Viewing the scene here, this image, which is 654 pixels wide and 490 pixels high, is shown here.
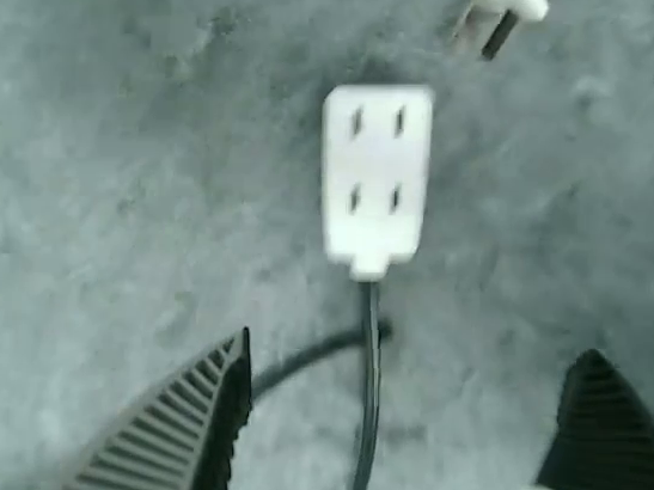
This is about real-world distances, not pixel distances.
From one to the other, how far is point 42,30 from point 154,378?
0.428 ft

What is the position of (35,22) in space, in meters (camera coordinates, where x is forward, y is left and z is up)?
(0.179, 0.098, 0.075)

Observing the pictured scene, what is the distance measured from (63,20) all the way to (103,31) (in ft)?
0.046

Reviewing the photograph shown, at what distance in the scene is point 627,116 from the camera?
173 millimetres

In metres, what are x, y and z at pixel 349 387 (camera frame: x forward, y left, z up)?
(0.203, -0.009, -0.054)

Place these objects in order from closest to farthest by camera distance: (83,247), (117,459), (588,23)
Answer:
1. (117,459)
2. (588,23)
3. (83,247)

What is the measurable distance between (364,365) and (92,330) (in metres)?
0.105

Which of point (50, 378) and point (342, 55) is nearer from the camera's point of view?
point (342, 55)

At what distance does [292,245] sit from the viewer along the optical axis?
0.624 feet

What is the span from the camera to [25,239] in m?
0.198

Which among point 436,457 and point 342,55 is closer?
point 342,55

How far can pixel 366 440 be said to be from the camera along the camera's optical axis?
0.206m

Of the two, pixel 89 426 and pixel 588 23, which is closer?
pixel 588 23

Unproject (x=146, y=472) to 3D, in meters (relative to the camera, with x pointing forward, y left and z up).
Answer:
(0.078, 0.026, -0.033)

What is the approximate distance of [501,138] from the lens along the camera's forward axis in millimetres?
177

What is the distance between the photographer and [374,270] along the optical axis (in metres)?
0.175

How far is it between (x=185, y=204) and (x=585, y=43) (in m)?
0.138

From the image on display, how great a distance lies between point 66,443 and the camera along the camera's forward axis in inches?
8.63

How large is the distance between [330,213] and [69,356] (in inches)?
4.82

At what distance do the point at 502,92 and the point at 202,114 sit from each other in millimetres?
98

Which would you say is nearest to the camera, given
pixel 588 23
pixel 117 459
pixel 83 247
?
pixel 117 459

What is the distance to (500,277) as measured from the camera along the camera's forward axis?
0.188m

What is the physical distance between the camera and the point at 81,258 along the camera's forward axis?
0.649 feet
